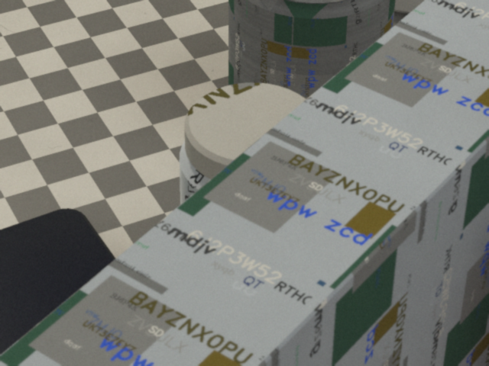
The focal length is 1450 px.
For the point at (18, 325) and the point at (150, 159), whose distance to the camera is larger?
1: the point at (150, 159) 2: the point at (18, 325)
1
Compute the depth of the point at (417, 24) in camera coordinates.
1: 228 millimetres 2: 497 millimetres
2
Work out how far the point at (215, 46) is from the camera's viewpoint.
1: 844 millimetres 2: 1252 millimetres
1
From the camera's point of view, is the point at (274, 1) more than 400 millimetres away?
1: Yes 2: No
1
